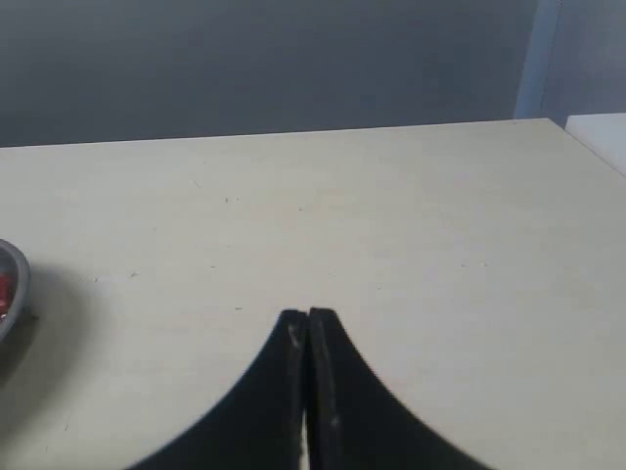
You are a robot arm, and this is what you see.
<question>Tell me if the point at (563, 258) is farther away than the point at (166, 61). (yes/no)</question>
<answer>No.</answer>
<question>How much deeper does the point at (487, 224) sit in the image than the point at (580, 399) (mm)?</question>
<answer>Approx. 159 mm.</answer>
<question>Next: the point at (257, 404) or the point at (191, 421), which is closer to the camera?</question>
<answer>The point at (257, 404).</answer>
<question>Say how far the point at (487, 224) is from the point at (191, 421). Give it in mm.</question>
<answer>Approx. 311 mm.</answer>
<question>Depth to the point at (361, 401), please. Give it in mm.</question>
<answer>Approx. 76 mm.</answer>
